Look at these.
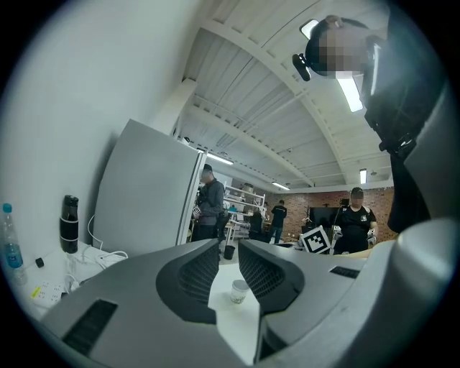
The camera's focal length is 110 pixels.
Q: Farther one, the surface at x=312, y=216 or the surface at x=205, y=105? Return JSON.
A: {"answer": "surface at x=312, y=216"}
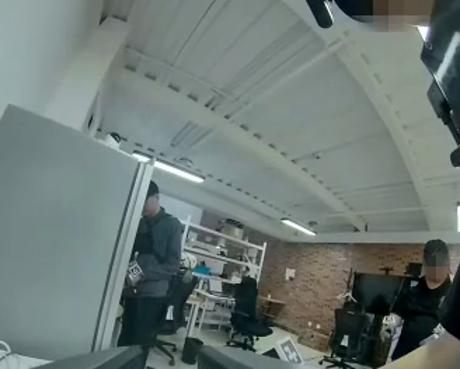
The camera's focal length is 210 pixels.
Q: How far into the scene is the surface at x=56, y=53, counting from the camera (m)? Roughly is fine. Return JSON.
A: {"answer_m": 0.9}
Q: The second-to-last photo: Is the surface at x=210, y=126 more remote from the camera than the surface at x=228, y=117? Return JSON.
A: {"answer": true}
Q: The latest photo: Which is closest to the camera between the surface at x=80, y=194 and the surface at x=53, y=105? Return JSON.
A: {"answer": "surface at x=80, y=194"}
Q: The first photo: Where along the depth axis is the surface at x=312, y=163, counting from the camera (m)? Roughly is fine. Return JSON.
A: {"answer_m": 3.0}
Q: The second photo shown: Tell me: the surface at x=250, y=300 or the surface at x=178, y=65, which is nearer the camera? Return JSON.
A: {"answer": "surface at x=178, y=65"}
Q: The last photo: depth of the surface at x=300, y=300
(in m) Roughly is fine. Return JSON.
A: {"answer_m": 4.9}
